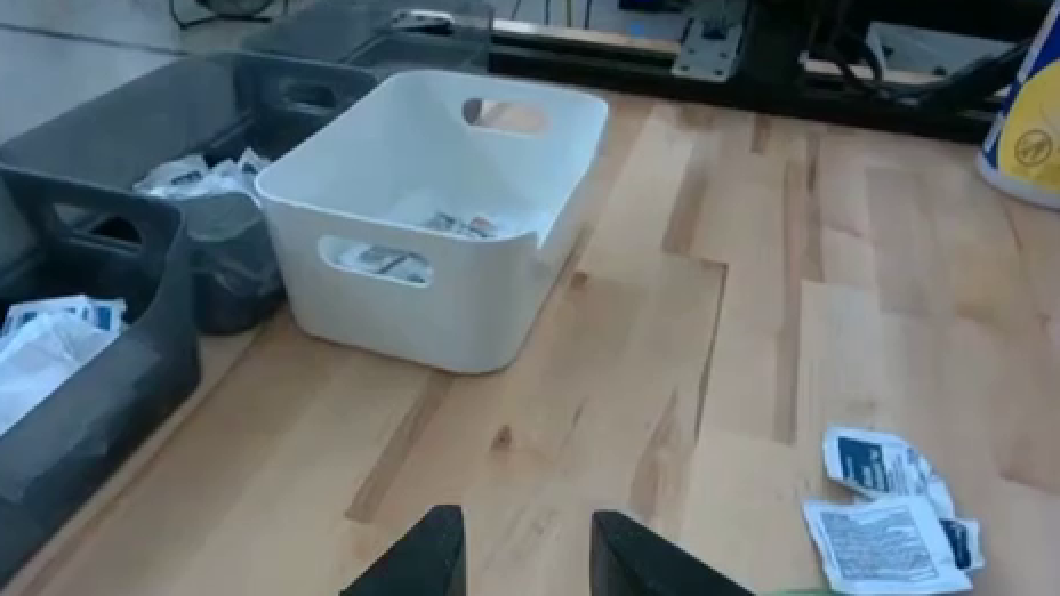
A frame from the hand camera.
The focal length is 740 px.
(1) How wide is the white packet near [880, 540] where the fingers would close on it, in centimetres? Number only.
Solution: 4.9
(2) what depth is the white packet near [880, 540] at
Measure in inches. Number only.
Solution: 11.6
